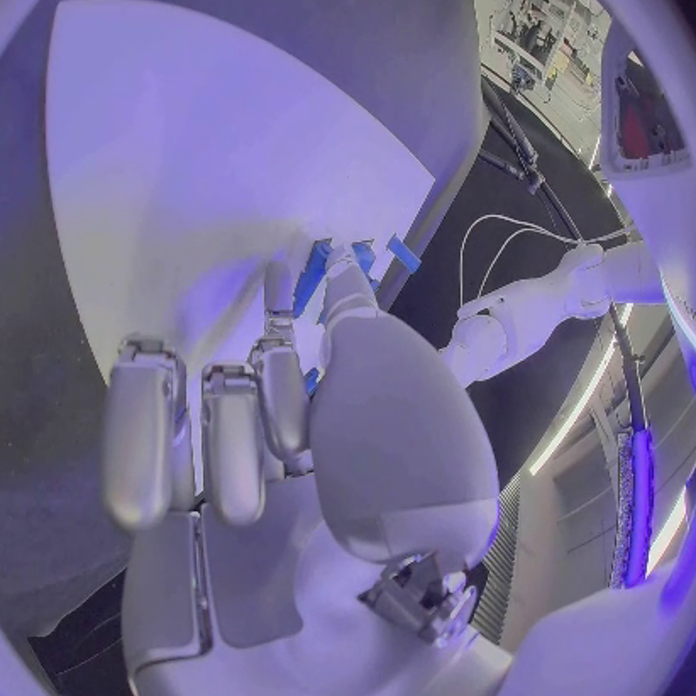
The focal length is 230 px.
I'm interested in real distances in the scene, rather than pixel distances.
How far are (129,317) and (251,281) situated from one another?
0.065 m

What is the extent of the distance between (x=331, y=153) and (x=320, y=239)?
0.050m

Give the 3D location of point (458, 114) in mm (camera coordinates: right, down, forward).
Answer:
(152, -238, 220)

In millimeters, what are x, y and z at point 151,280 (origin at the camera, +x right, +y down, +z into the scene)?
(-71, -20, 62)

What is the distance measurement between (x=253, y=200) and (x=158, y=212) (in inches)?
1.61

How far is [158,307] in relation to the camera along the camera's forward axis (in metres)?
0.071

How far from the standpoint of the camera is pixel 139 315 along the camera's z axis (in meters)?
0.065

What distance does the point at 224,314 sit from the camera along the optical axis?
0.362 ft

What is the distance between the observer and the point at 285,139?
0.254 ft

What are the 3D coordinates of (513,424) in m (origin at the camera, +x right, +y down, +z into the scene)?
(0.793, 0.289, 0.921)

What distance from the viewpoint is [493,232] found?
0.650 meters

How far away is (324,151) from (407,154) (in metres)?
0.118

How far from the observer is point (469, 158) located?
0.467 m

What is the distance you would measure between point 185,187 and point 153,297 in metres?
0.037

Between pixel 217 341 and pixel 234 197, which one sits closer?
pixel 234 197

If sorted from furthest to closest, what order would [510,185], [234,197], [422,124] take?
[510,185], [422,124], [234,197]

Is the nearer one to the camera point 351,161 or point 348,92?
point 348,92

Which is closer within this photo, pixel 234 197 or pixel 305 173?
pixel 234 197

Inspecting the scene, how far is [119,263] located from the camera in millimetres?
48

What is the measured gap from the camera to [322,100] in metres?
0.078

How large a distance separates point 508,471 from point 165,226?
1446mm

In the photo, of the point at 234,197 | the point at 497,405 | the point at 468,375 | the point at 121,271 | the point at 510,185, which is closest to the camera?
the point at 121,271

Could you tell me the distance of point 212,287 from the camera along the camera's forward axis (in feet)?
0.302
